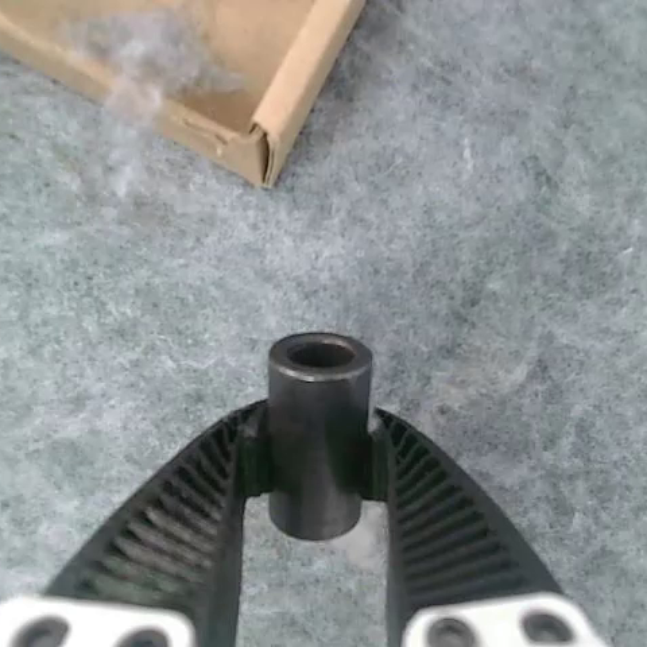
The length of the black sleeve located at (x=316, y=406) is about forty-one millimetres.
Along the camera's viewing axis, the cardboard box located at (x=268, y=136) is one hundred thirteen millimetres out.
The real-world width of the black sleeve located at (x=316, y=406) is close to twenty millimetres.
